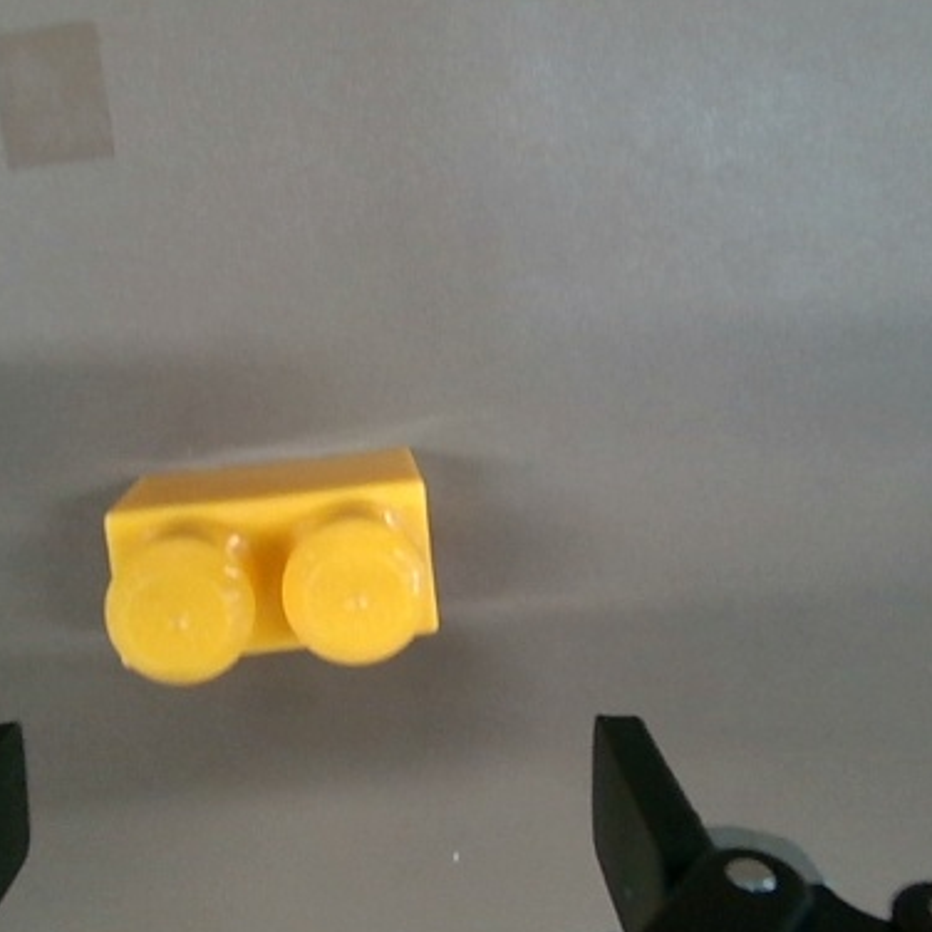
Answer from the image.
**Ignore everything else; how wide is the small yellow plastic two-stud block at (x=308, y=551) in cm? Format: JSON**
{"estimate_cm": 3.9}

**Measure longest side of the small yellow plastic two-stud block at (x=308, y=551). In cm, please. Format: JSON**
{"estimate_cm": 5.9}

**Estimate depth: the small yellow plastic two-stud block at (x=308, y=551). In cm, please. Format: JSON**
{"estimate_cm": 17.7}

